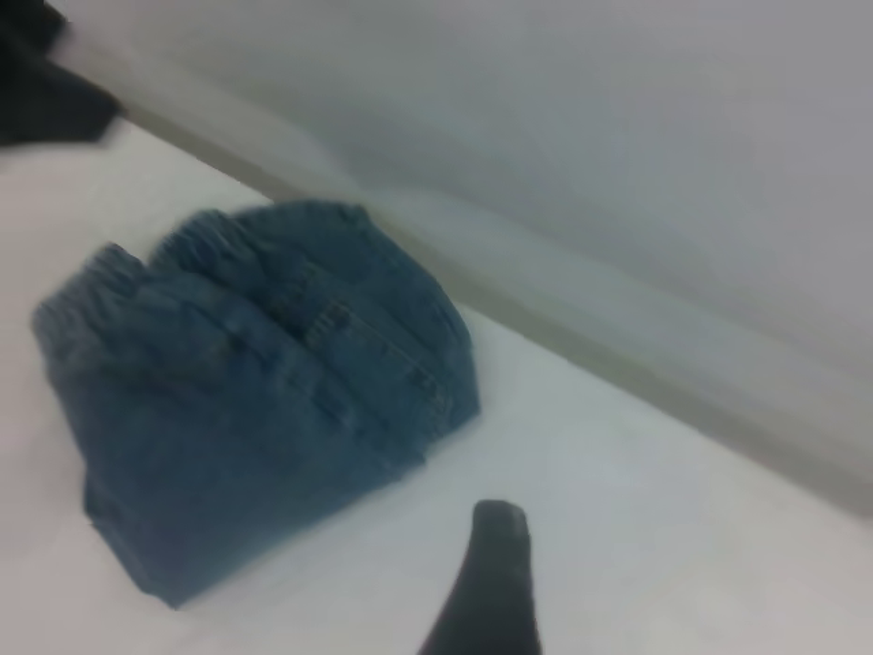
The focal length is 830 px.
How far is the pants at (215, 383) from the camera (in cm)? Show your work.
Real size ≈ 28.7 cm
Edge pixels: (85, 458), (419, 267)
Size in pixels = √((419 − 85)² + (458 − 267)²) = 385 px
Distance = focal length × real size ÷ size in pixels = 830 × 28.7 ÷ 385 = 61.9 cm
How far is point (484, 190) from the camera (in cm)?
62.3
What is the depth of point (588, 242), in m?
0.606
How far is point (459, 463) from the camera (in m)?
0.605
